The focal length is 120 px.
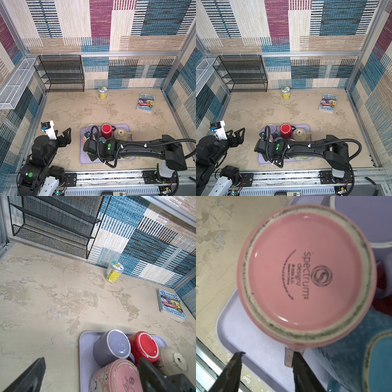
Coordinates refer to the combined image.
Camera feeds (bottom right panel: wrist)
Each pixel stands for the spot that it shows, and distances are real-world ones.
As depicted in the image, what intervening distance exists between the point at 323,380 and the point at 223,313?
0.553 ft

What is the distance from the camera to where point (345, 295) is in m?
0.079

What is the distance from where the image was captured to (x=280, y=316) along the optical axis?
0.074m

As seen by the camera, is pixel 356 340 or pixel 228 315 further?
pixel 228 315

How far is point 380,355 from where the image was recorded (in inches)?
3.52

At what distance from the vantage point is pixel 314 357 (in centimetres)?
18.8

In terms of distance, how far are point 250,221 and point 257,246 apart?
156mm

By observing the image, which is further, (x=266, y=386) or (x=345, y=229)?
(x=266, y=386)

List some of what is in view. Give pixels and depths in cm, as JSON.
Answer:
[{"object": "pink mug", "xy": [305, 273], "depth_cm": 7.8}, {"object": "lavender tray", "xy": [245, 334], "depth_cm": 18.0}, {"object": "lavender mug", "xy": [379, 212], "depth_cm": 11.5}]

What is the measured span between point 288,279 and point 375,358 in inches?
2.75

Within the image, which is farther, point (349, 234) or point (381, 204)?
point (381, 204)

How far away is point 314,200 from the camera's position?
0.655ft

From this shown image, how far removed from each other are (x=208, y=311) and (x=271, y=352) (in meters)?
0.118

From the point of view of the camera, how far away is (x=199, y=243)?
0.184 m

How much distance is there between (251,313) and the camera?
0.072 meters

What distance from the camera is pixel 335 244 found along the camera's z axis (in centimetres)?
8.0

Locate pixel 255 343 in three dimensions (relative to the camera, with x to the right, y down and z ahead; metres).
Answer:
(-0.059, 0.070, 0.181)

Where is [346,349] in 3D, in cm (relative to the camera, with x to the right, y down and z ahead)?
(3.6, 3.8, 10.1)
